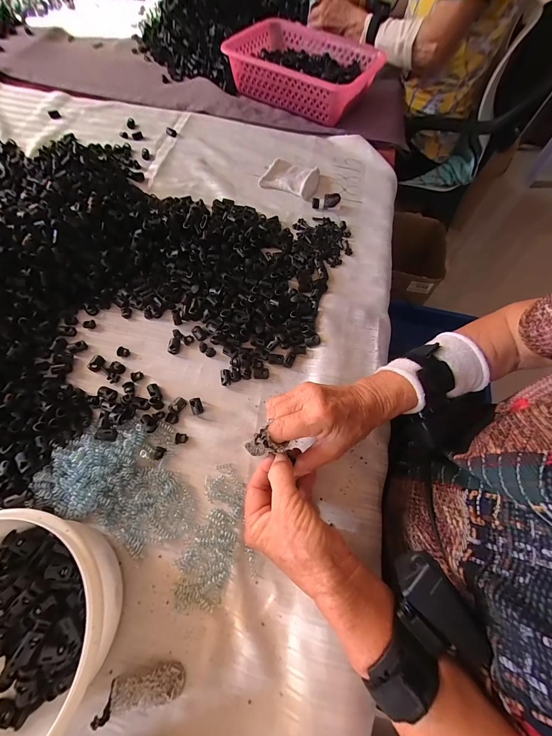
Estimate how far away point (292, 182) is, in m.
0.494
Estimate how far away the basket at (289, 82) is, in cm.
55.0
